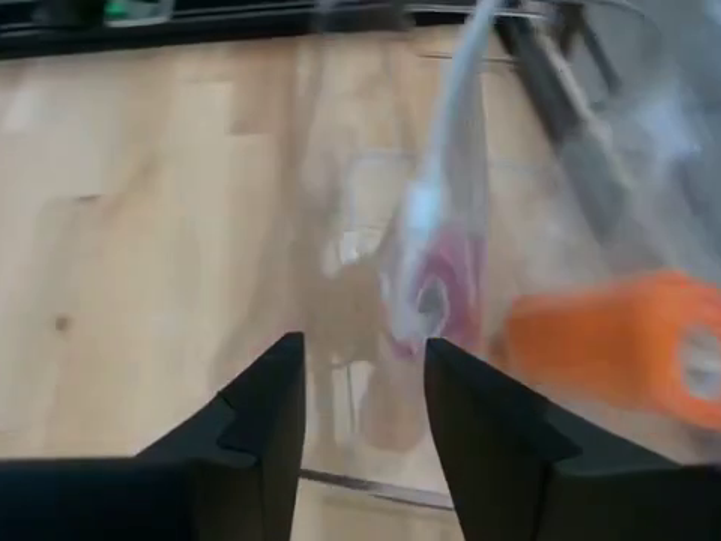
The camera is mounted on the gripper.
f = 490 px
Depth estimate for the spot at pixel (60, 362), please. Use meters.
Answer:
0.247 m
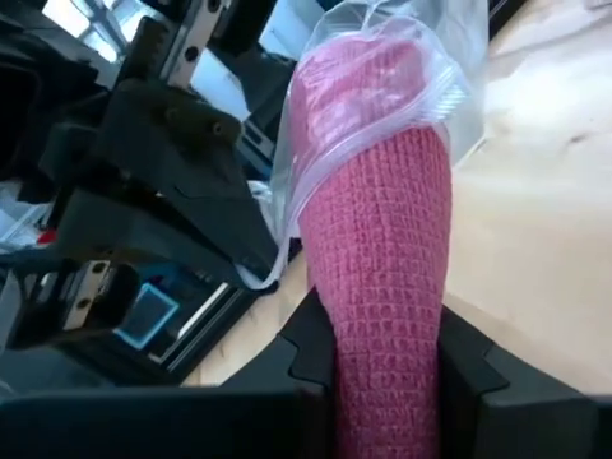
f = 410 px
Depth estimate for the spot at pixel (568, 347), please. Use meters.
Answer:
0.163 m
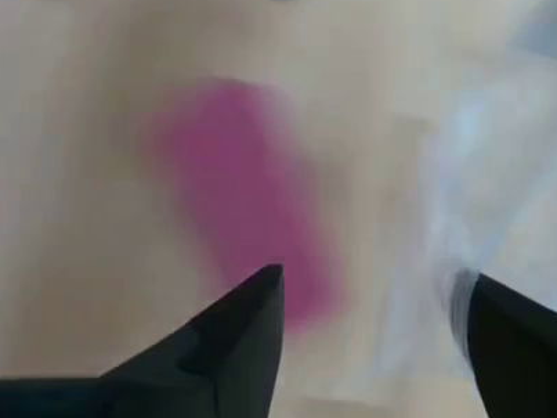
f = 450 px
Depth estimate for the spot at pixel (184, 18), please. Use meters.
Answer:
0.213 m
